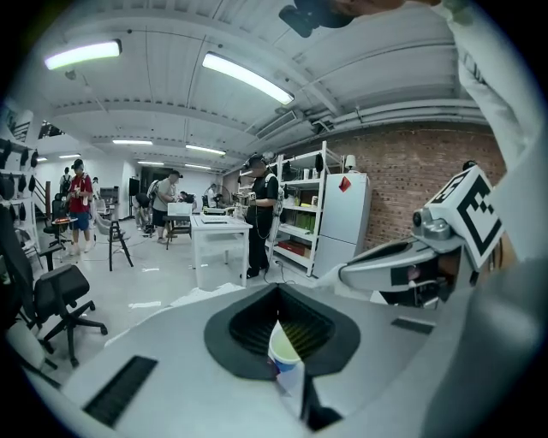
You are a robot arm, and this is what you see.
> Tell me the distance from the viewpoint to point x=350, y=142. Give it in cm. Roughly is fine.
From where the picture was taken, point x=350, y=142 is about 185 centimeters away.
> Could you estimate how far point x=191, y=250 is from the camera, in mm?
The distance between the lens and point x=191, y=250 is 2274 millimeters.
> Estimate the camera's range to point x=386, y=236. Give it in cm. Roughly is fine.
In this image, the depth of point x=386, y=236 is roughly 149 centimeters.
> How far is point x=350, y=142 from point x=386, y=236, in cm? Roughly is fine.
Going straight from point x=350, y=142 to point x=386, y=236 covers 165 centimeters.
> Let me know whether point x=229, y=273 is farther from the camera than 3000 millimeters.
no
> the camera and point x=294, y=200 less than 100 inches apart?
yes
